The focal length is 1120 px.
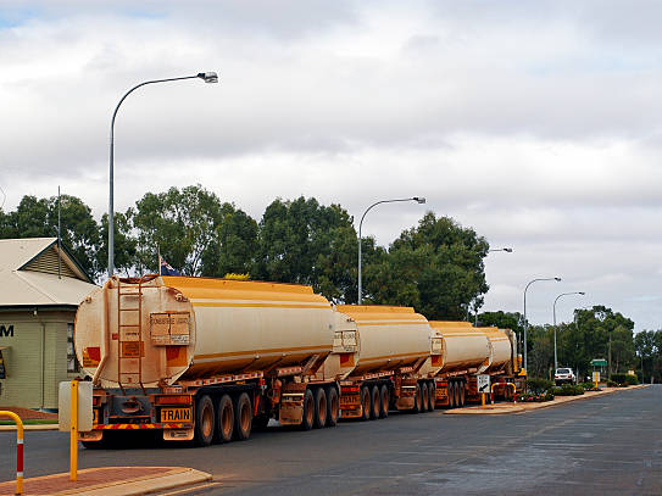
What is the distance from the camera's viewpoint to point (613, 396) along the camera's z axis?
68700 mm

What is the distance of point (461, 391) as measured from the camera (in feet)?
166

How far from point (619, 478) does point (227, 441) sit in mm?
10801

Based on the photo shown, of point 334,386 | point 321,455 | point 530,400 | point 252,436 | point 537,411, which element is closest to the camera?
point 321,455

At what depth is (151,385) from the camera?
79.8 feet

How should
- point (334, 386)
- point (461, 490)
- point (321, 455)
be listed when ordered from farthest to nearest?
point (334, 386), point (321, 455), point (461, 490)

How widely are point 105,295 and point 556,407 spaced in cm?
2836

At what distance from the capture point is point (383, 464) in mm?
20054

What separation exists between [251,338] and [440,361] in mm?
20332

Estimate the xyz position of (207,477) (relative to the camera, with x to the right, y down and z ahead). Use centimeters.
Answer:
(-189, 351, 1725)

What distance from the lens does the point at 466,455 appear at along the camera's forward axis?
2215 centimetres

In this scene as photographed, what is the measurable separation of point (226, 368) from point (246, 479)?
28.4 feet

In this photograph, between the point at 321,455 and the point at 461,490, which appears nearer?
the point at 461,490

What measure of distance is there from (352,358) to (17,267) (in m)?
14.4

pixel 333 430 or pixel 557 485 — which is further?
pixel 333 430

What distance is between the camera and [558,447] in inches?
955

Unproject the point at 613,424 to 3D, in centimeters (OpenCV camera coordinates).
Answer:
(867, 542, 3438)

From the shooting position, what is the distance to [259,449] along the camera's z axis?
78.6 feet

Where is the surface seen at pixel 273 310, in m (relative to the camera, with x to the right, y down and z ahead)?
(-1.45, 1.58, 28.53)

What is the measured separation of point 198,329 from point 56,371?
57.6ft

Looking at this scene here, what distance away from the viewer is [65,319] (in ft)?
133

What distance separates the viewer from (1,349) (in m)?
40.2

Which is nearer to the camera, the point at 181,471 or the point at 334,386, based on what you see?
the point at 181,471
